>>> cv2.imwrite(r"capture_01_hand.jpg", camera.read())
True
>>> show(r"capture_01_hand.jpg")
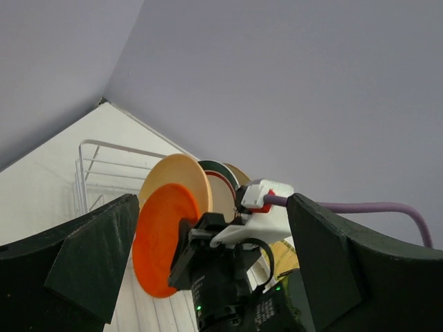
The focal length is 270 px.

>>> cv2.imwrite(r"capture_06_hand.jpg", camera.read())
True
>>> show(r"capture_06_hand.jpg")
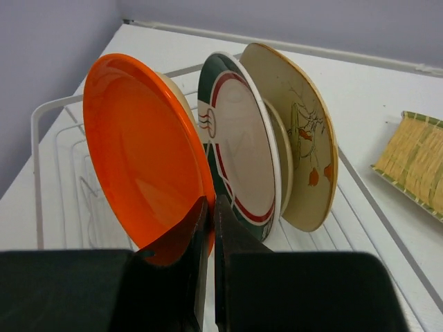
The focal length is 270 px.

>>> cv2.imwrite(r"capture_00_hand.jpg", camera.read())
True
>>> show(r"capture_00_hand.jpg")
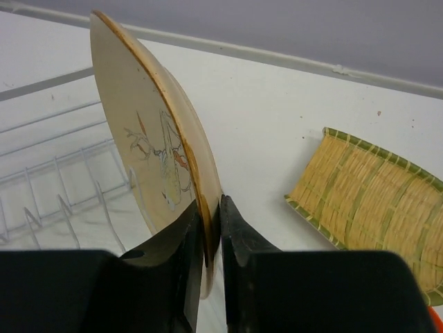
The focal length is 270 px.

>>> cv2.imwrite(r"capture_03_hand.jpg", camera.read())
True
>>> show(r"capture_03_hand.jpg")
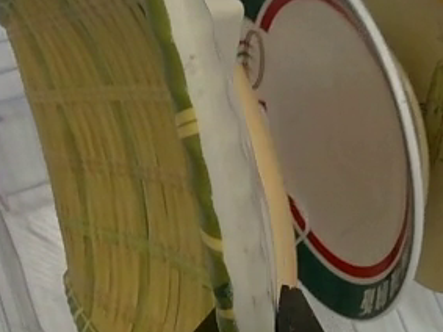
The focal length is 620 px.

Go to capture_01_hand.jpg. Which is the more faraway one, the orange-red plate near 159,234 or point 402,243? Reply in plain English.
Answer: For the orange-red plate near 159,234 versus point 402,243, the deeper object is the orange-red plate near 159,234.
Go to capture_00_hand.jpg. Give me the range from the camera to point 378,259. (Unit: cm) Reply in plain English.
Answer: The z-distance from the camera to point 378,259 is 3.4cm.
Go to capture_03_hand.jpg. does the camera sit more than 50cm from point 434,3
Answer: no
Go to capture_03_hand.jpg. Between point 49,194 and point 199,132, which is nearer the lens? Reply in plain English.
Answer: Between point 199,132 and point 49,194, the lens is nearest to point 199,132.
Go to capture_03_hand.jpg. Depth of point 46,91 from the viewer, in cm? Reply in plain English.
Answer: From the look of it, point 46,91 is 25.2cm from the camera.
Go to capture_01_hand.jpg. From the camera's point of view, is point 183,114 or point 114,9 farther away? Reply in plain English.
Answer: From the camera's viewpoint, the farther of point 114,9 and point 183,114 is point 183,114.
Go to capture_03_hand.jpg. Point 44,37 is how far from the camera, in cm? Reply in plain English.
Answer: The distance between the camera and point 44,37 comes out to 22.6cm.
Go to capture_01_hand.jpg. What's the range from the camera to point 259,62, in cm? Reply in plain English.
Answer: Point 259,62 appears at a camera distance of 66.2cm.
